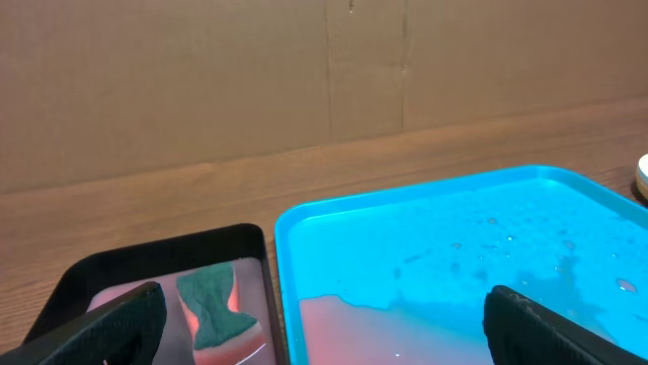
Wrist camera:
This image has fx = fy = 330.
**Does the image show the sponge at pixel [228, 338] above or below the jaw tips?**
The sponge at pixel [228, 338] appears below the jaw tips in the image.

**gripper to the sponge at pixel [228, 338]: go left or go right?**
Left, no doubt.

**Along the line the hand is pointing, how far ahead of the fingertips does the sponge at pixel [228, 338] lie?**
I'd say 101 millimeters.

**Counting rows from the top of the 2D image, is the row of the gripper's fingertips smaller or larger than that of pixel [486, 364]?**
The row number is smaller for the gripper's fingertips.

